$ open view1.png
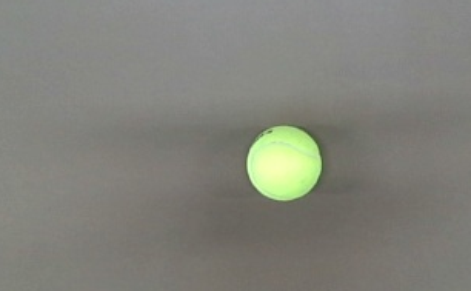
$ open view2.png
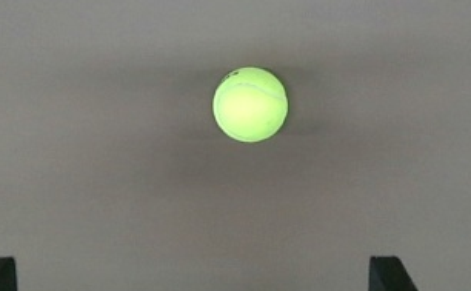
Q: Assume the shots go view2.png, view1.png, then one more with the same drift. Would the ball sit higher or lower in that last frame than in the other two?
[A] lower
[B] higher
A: [A]
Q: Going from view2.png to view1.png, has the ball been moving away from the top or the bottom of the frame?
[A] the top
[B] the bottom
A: [A]
